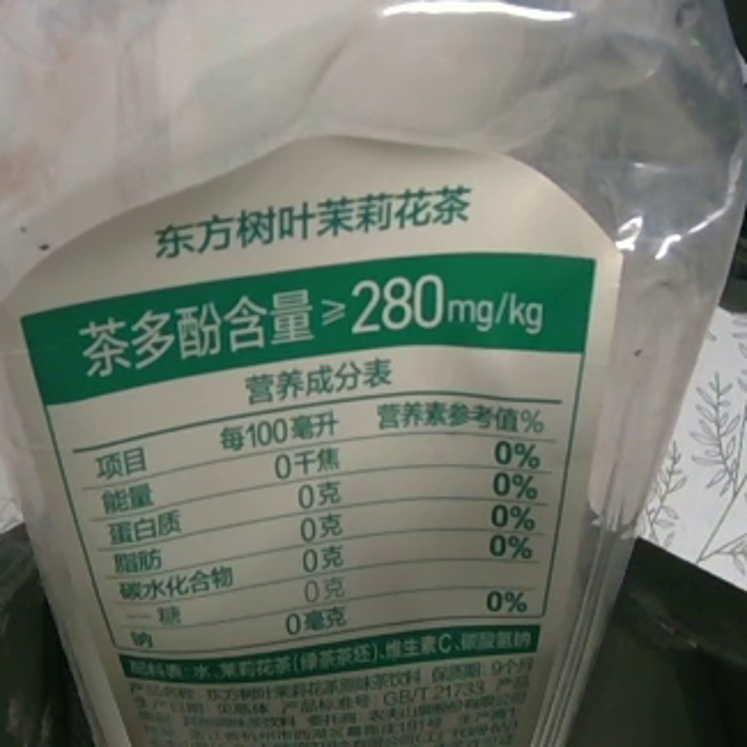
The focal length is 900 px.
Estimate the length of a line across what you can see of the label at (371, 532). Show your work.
Real size ≈ 5.4 cm
Edge pixels: (45, 500), (578, 553)
Apparent size = √((578 - 45)² + (553 - 500)²) = 536 px
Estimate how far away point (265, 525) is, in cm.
8.6
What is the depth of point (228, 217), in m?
0.076
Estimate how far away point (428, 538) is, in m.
0.088
